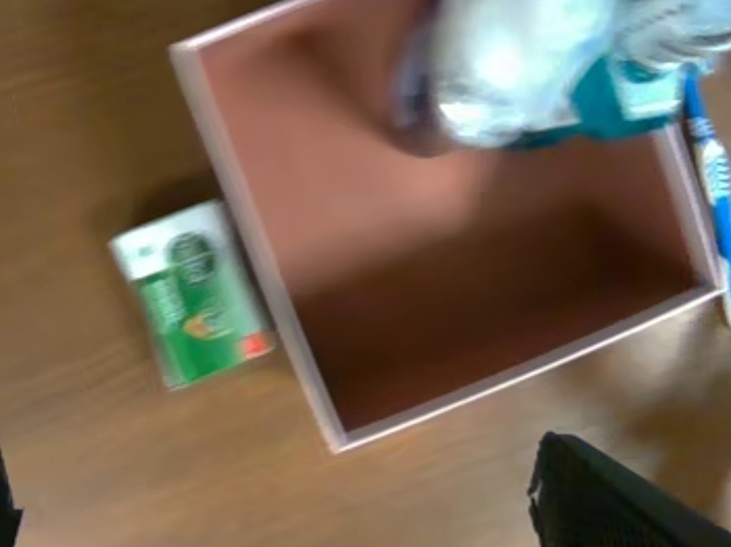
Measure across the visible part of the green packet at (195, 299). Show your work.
Physical size ≈ 8.5 cm
Opposite edges: (163, 219), (224, 368)
Apparent size = √((224 - 163)² + (368 - 219)²) = 161 px
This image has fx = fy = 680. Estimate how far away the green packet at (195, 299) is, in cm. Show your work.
Distance = focal length · physical size / apparent size = 680 · 8.5 / 161 = 35.9 cm
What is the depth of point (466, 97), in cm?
27.3
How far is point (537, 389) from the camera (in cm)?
40.0
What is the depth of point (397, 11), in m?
0.374
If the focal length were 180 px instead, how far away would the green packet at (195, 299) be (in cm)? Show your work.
Distance = focal length · physical size / apparent size = 180 · 8.5 / 161 = 9.5 cm
